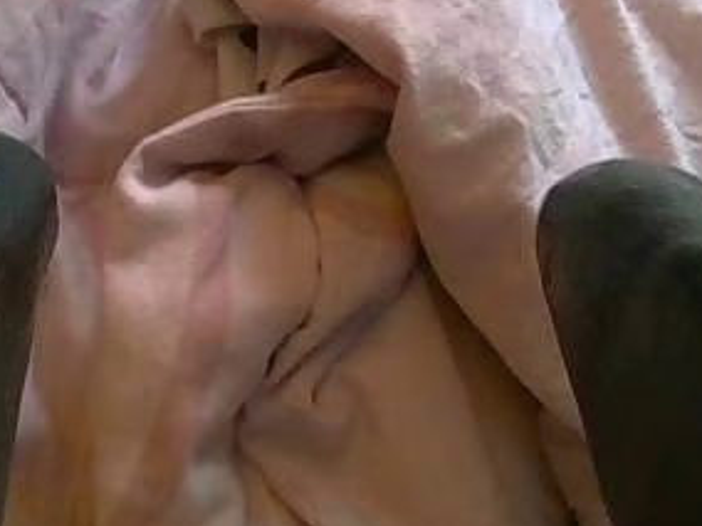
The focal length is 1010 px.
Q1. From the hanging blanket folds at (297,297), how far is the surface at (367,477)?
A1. About 4.5 cm

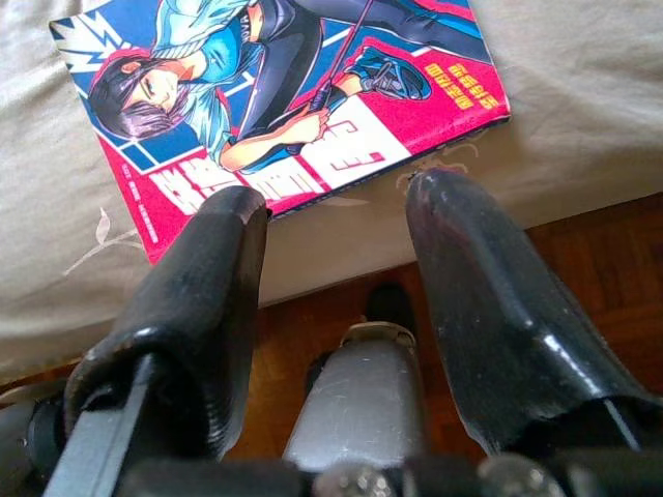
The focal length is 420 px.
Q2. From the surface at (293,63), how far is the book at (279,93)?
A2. About 1.7 cm

